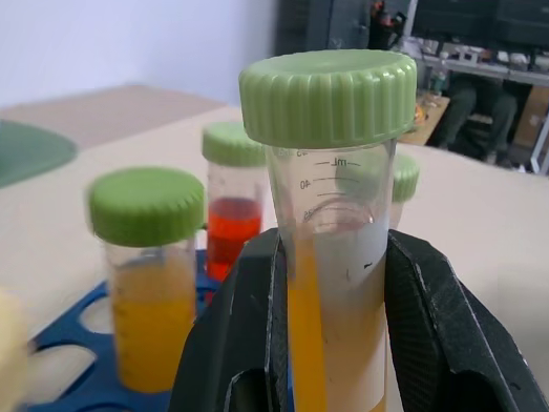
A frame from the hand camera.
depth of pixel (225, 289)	74 millimetres
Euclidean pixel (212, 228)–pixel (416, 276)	146 millimetres
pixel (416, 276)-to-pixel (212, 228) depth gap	135 millimetres
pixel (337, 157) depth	72 millimetres
